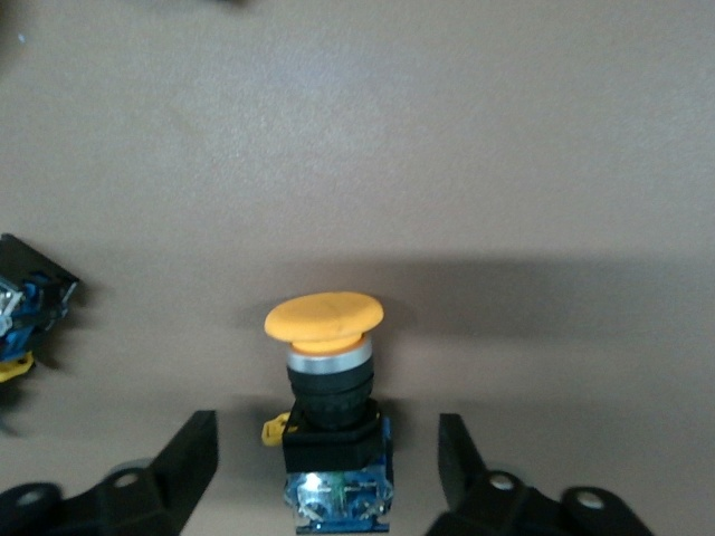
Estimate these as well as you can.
Fingers up or down in cam image for the yellow button near [326, 323]:
up
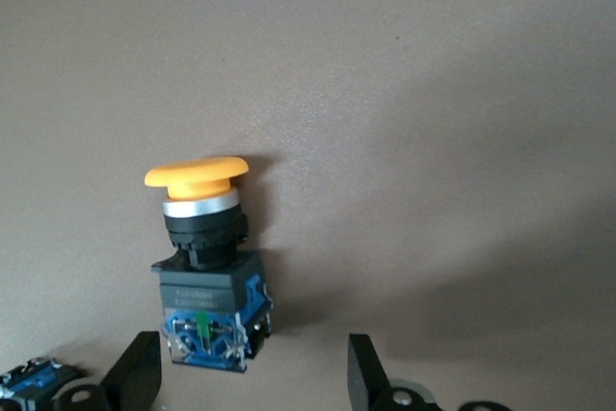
Fingers up or down in cam image for the yellow button:
up
